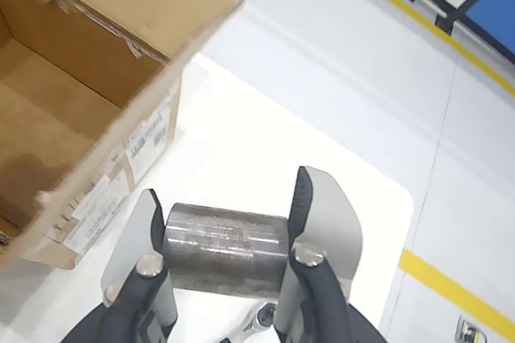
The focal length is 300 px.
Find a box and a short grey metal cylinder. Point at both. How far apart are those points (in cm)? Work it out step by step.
Box: pixel (21, 57), depth ≈ 42.5 cm
Short grey metal cylinder: pixel (214, 250), depth ≈ 11.0 cm
Offset across the image ≈ 37.4 cm
Depth offset = 42.5 - 11.0 = 31.5 cm
Distance = √(offset across the image² + depth offset²) = √(37.4² + 31.5²) = 48.9 cm
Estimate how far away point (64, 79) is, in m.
0.43
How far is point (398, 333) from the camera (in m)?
1.08
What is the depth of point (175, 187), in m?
0.43
